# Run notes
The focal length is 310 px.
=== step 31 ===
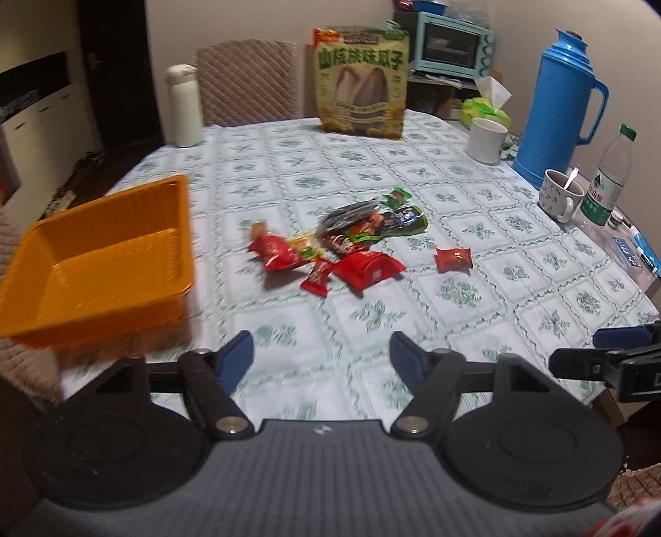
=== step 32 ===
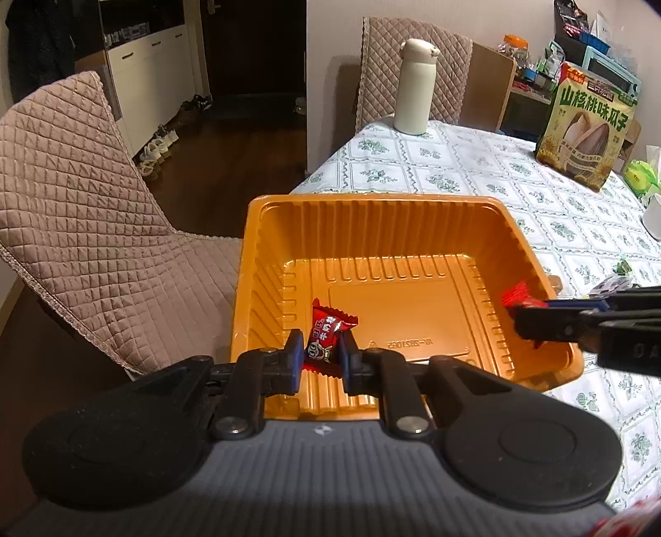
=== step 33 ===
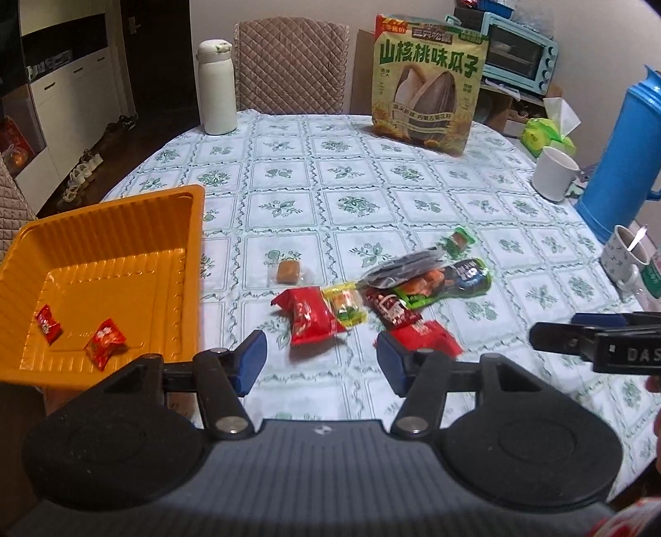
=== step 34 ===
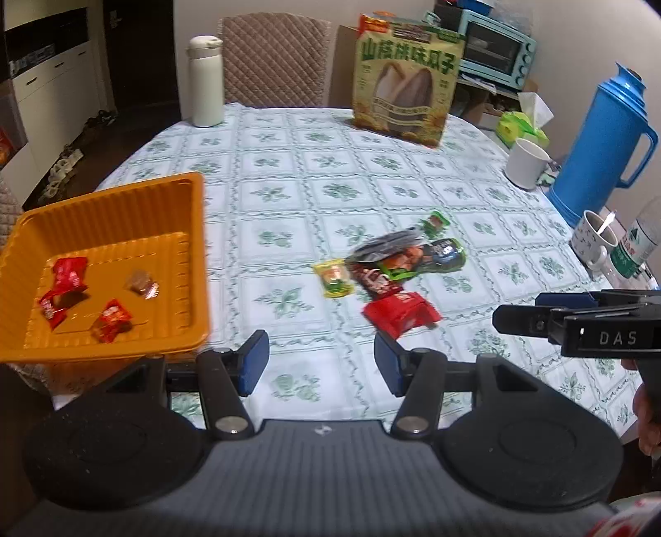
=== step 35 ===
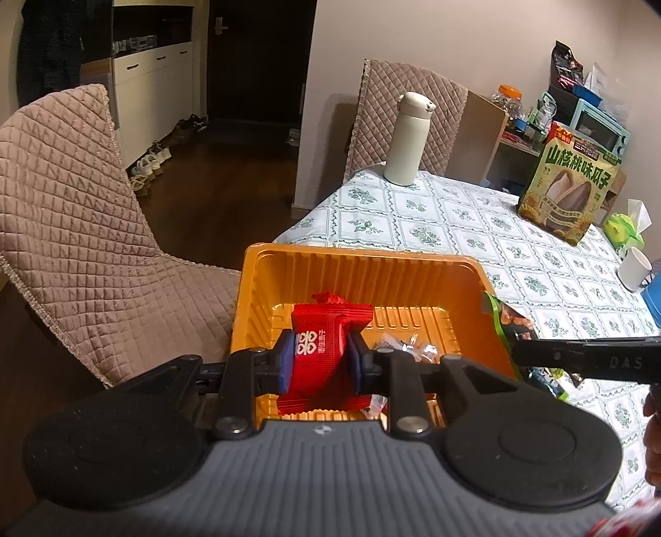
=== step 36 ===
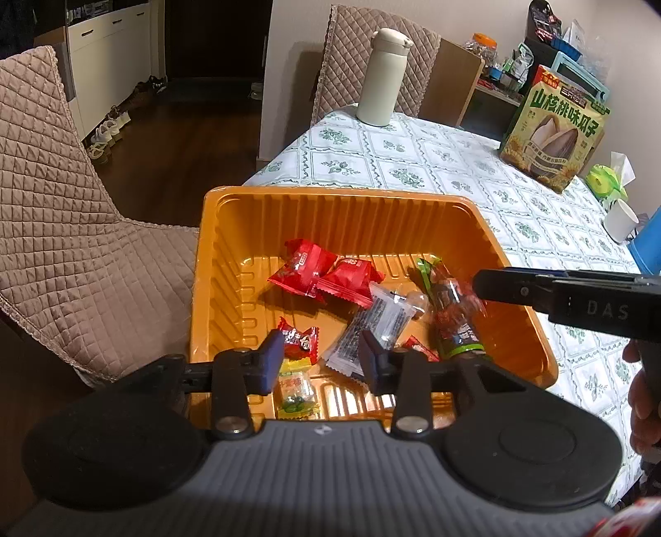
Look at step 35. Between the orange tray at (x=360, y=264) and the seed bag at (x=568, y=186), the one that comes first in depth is the orange tray.
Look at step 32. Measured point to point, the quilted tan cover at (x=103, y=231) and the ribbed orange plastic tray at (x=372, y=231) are 59.8 centimetres apart.
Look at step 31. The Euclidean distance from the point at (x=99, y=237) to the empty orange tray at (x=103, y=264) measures 4.6 centimetres.
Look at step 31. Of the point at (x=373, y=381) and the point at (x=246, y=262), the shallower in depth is the point at (x=373, y=381).
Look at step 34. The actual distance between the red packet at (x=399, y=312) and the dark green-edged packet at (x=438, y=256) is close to 10.2 centimetres.
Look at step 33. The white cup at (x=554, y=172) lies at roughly 42.6 centimetres from the camera.
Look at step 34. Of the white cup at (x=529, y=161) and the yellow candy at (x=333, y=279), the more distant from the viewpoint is the white cup.
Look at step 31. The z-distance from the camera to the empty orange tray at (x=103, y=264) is 33.6 centimetres.
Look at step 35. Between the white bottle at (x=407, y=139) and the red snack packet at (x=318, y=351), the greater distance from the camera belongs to the white bottle.
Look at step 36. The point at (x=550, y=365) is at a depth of 19.1 centimetres.
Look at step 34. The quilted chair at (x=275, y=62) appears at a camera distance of 100.7 centimetres.
